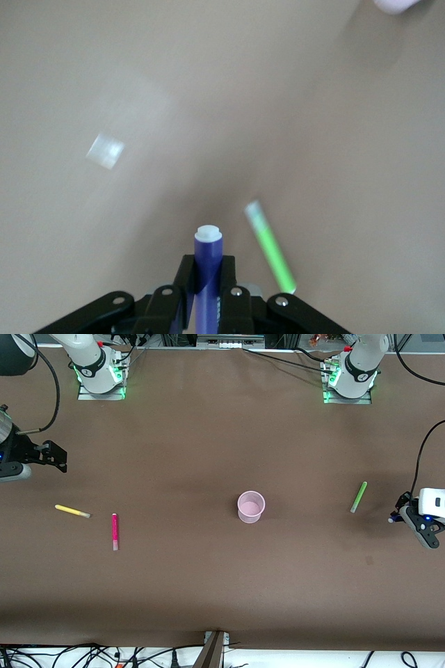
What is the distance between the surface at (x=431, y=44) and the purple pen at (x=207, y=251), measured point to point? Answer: The distance from the surface at (x=431, y=44) to the purple pen at (x=207, y=251) is 45.4 centimeters.
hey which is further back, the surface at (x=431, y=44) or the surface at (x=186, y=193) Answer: Of the surface at (x=431, y=44) and the surface at (x=186, y=193), the more distant from the viewpoint is the surface at (x=431, y=44).
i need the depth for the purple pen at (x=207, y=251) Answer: From the viewpoint of this photo, the purple pen at (x=207, y=251) is 14.7 centimeters away.
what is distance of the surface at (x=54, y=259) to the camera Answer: The estimated depth of the surface at (x=54, y=259) from the camera is 28.6 centimeters.
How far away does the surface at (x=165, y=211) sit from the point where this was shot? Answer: Judging by eye, the surface at (x=165, y=211) is 31.1 centimeters from the camera.
